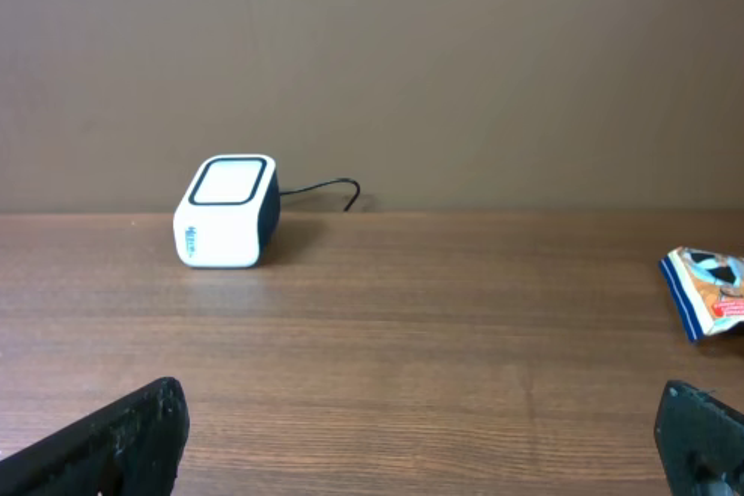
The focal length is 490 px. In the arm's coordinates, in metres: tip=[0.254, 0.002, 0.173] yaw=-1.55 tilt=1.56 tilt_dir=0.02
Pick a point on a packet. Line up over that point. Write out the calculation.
Packet: pixel (729, 290)
Going straight down, the gripper lands: below the image
Offset right in the image ≈ 0.251 m
Offset up in the image ≈ 0.271 m
Image right, in the arm's axes = (cos(yaw), sin(yaw)) = (cos(-1.55), sin(-1.55)) = (0.021, -1.000)
Image up, in the arm's axes = (-sin(yaw), cos(yaw)) = (1.000, 0.021)
Move = offset right * image right + offset up * image up = 0.251 * (0.021, -1.000) + 0.271 * (1.000, 0.021) = (0.276, -0.245) m
Goal = tip + move = (0.254, 0.002) + (0.276, -0.245) = (0.530, -0.243) m
Length of the move = sqrt(0.276^2 + (-0.245)^2) = 0.369 m
Lined up before moving (within 0.02 m)? 0.369 >= 0.02, so no
